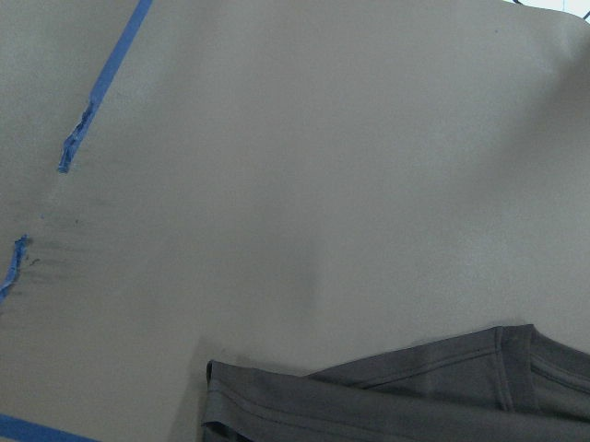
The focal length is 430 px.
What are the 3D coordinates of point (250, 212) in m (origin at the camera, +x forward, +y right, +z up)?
(0.280, -0.030, 0.007)

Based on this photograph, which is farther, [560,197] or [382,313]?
[560,197]

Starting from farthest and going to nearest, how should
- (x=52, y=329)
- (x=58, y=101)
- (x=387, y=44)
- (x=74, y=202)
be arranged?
1. (x=387, y=44)
2. (x=58, y=101)
3. (x=74, y=202)
4. (x=52, y=329)

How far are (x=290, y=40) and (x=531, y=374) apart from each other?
285 millimetres

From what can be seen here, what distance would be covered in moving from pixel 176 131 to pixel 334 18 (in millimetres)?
159

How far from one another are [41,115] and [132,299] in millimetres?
145

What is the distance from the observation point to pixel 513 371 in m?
0.260

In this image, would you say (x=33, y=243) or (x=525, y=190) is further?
(x=525, y=190)

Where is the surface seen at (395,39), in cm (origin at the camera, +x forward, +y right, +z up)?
(34.4, 8.1, 14.8)

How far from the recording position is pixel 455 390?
0.828 ft

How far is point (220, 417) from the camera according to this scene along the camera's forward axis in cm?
23.4

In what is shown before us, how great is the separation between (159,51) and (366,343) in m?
0.253

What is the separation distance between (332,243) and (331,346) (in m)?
0.065

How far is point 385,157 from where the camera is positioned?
1.002 feet

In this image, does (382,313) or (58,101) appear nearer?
(382,313)

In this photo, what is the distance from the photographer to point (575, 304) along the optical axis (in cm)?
28.1

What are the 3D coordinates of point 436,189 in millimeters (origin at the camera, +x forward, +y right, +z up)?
(300, 99, 24)

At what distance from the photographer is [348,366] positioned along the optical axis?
0.827 feet

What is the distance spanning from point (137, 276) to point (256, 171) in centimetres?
10.2

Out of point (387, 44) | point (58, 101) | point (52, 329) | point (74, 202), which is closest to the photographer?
point (52, 329)

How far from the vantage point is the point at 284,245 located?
0.902ft

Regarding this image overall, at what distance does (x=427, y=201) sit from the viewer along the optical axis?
0.972ft

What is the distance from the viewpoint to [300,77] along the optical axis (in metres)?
0.322
